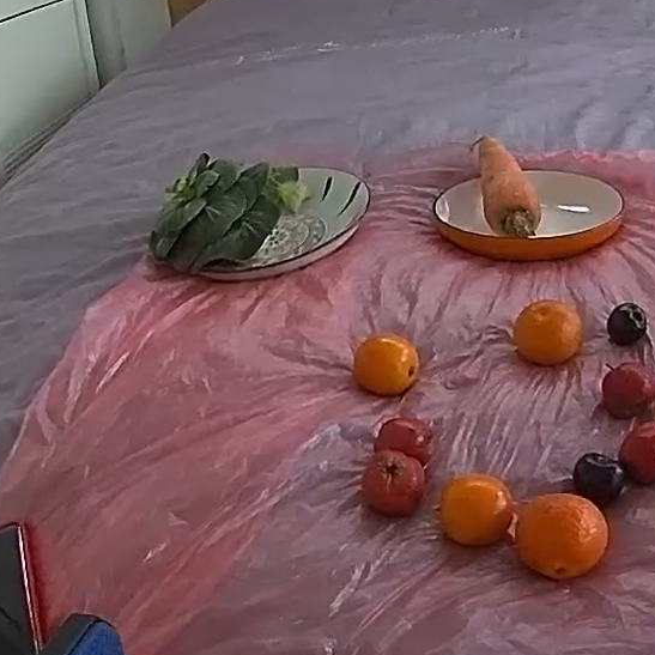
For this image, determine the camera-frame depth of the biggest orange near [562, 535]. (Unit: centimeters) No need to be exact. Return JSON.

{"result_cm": 34}

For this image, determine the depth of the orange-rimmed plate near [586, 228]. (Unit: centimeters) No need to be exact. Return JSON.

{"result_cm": 62}

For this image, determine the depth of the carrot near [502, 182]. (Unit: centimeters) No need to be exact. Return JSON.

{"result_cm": 61}

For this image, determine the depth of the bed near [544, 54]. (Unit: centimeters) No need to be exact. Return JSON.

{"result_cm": 111}

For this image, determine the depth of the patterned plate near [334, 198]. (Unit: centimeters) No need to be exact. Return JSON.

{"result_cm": 70}

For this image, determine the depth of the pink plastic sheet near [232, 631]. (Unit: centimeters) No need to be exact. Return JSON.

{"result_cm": 33}

